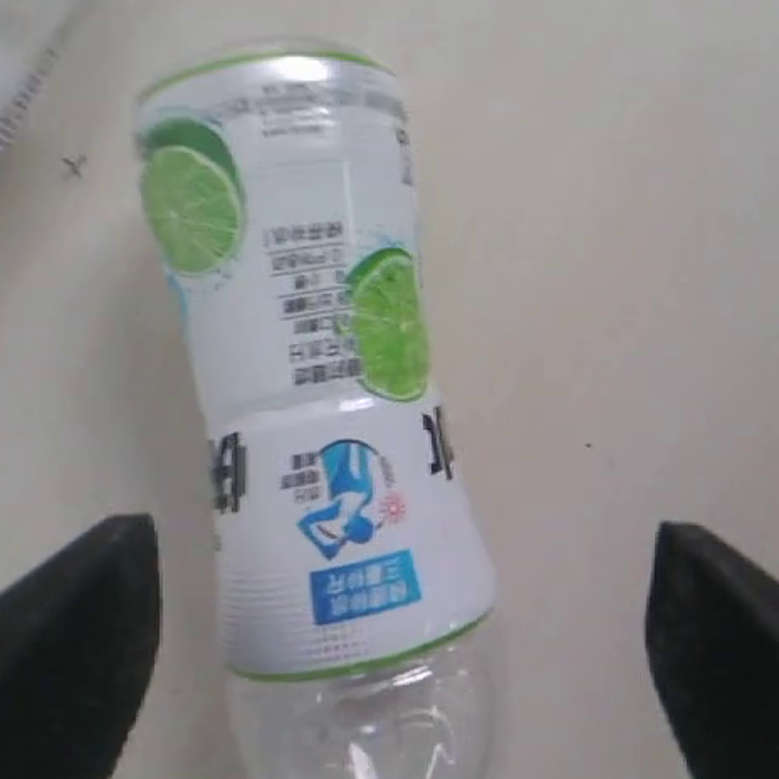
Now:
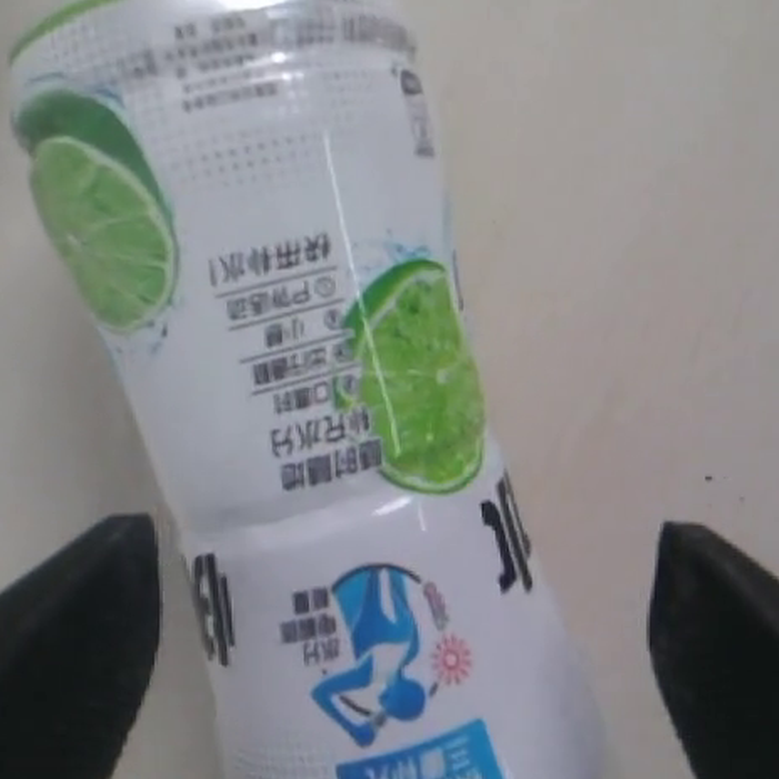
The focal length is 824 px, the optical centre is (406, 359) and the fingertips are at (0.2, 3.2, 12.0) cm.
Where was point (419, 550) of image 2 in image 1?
[379, 435]
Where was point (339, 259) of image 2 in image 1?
[347, 239]
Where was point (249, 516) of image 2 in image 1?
[266, 404]
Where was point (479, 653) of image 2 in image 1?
[411, 507]
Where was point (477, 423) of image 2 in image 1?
[424, 365]
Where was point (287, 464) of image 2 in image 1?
[298, 368]
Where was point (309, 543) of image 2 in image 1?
[307, 422]
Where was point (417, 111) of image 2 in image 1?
[404, 155]
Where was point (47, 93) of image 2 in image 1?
[174, 119]
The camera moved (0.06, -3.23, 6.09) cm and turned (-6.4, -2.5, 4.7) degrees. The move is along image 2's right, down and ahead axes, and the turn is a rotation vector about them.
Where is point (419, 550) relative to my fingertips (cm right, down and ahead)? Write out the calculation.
Same point in image 1: (379, 435)
Lens distortion: small
With the camera's turn undone = (379, 435) rotated by (6.4, 2.5, -4.7) degrees = (418, 343)
Shift in y = 343 − 550 = -207 px
Pixels from centre = 343 − 359 = -16 px
Depth = (focal length × move down − pixels from centre × move ahead) ÷ shift = (824 × (-3.23) − (-16) × 6.09) ÷ (-207) = (-2661.52 − (-97.44)) ÷ (-207) = -2564.08 ÷ (-207) = 12.4 cm
Right of the camera = (x − centre x) × depth ÷ focal length = (419 − 406) × 12.4 ÷ 824 = 0.2 cm
Down from the camera = (y − centre y) × depth ÷ focal length = (550 − 359) × 12.4 ÷ 824 = 2.9 cm
Offset = (right, down, depth) − fingertips = (0.2, 2.9, 12.4) − (0.2, 3.2, 12.0) = (0.0, -0.3, 0.4) cm
Would closing now pinch that exact spot? maybe
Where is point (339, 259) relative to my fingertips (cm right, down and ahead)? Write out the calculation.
Same point in image 1: (347, 239)
Lens distortion: small
With the camera's turn undone = (347, 239) rotated by (6.4, 2.5, -4.7) degrees = (368, 147)
Shift in y = 147 − 259 = -112 px
Pixels from centre = 147 − 359 = -212 px
Depth = (focal length × move down − pixels from centre × move ahead) ÷ shift = (824 × (-3.23) − (-212) × 6.09) ÷ (-112) = (-2661.52 − (-1291.08)) ÷ (-112) = -1370.44 ÷ (-112) = 12.2 cm
Right of the camera = (x − centre x) × depth ÷ focal length = (339 − 406) × 12.2 ÷ 824 = -1.0 cm
Down from the camera = (y − centre y) × depth ÷ focal length = (259 − 359) × 12.2 ÷ 824 = -1.5 cm
Offset = (right, down, depth) − fingertips = (-1.0, -1.5, 12.2) − (0.2, 3.2, 12.0) = (-1.2, -4.7, 0.2) cm
Would closing now pinch that exact spot? no
